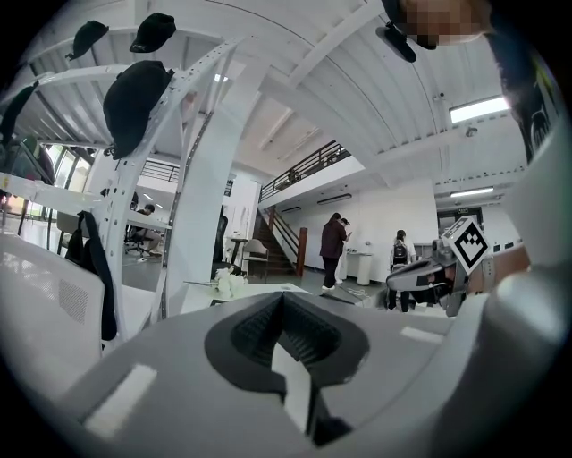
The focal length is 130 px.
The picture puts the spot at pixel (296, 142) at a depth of 5.24 meters.
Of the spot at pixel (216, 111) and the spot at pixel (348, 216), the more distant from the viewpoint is the spot at pixel (348, 216).
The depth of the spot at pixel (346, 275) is 3.19 meters.
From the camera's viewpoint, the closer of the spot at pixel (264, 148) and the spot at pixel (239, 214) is the spot at pixel (239, 214).
